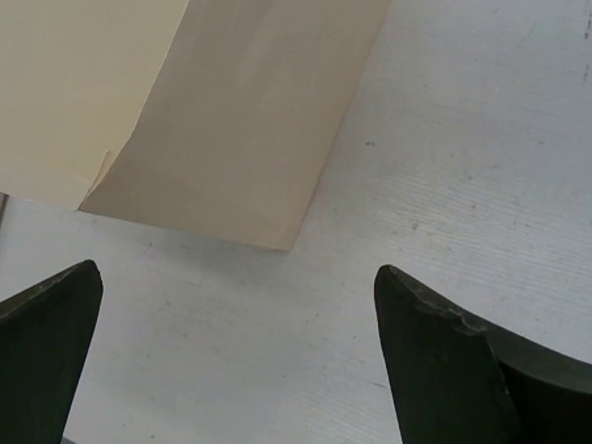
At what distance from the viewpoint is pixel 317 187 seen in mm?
443

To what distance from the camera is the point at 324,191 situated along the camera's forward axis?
17.34 inches

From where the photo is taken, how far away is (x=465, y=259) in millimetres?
410

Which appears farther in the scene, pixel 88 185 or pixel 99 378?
pixel 99 378

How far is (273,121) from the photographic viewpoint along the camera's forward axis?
0.259 metres

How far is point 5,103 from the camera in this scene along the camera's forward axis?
229 millimetres

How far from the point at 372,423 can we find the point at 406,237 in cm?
15.1

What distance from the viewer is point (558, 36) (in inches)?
16.20

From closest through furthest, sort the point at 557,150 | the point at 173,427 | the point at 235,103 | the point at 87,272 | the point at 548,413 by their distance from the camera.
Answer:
the point at 548,413, the point at 87,272, the point at 235,103, the point at 557,150, the point at 173,427

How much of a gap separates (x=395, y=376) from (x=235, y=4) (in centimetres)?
12.5

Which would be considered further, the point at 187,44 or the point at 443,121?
the point at 443,121

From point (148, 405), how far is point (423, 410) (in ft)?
1.315

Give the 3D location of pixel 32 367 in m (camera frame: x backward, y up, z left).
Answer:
(-0.100, -0.029, 0.054)

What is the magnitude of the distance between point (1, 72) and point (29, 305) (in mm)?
174

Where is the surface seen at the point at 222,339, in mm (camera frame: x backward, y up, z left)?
(-448, -103, 65)

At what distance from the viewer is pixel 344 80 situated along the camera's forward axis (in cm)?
38.6

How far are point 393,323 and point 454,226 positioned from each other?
0.979 feet

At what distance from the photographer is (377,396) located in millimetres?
414

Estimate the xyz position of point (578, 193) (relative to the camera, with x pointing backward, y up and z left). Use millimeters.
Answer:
(-397, 21, -210)

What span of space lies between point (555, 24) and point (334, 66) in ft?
0.660

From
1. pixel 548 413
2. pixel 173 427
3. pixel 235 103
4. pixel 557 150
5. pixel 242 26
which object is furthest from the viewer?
pixel 173 427

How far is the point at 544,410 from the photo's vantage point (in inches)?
2.68

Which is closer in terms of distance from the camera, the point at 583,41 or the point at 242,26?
the point at 242,26
